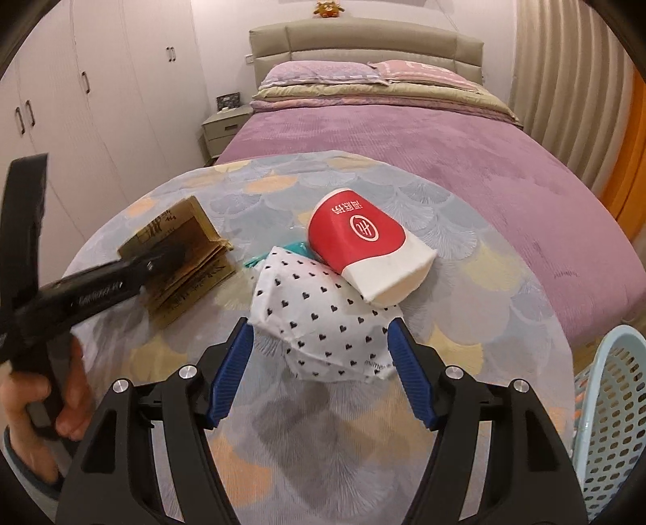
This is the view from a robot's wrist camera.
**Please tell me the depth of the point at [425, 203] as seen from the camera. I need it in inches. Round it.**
Around 9 inches

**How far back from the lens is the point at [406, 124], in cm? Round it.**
Around 93 centimeters

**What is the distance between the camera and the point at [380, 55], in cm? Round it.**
Around 133 centimeters

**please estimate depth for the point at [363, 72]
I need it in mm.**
Around 1129 millimeters

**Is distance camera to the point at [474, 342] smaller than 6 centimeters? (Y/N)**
N

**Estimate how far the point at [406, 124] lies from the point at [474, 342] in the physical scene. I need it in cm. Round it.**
Around 107 centimeters

